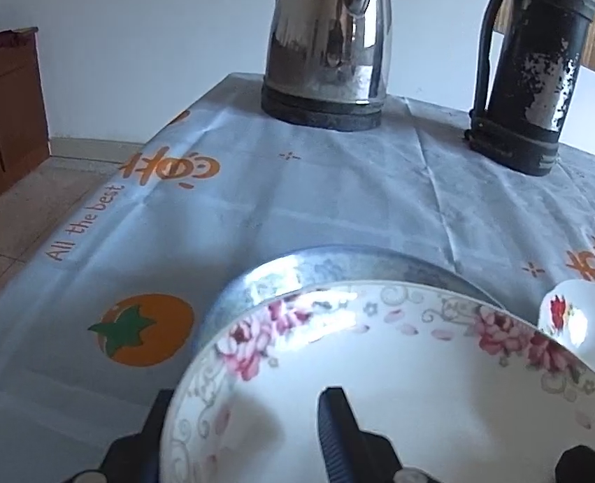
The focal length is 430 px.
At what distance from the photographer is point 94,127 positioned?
2.066m

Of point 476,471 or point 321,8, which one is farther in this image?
point 321,8

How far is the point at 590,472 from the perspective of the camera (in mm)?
108

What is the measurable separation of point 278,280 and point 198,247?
80 mm

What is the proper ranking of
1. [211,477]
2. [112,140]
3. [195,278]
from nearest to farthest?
[211,477] → [195,278] → [112,140]

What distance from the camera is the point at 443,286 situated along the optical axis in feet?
0.778

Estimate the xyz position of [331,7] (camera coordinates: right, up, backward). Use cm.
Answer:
(4.4, 26.7, -43.4)

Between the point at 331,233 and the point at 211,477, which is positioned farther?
the point at 331,233

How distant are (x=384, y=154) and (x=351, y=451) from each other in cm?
40.2

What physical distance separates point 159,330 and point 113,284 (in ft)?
0.164

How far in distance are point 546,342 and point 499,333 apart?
2.3 cm

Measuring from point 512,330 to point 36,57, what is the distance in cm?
242.6

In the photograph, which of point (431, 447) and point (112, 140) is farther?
point (112, 140)

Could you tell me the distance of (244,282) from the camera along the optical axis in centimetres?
21.5

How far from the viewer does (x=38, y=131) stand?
2016mm

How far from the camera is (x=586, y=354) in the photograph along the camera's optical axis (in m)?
0.241

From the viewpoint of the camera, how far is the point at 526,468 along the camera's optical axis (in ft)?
0.449

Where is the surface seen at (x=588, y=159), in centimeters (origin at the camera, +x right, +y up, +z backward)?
(53.1, 16.5, -63.9)

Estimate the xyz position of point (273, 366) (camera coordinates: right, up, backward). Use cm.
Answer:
(-0.8, -4.3, -14.3)

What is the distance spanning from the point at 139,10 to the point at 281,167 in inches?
69.89

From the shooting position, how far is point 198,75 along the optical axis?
1836mm

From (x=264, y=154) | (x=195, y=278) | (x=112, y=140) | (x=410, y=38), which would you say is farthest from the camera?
(x=112, y=140)

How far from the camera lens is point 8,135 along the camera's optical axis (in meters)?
1.771
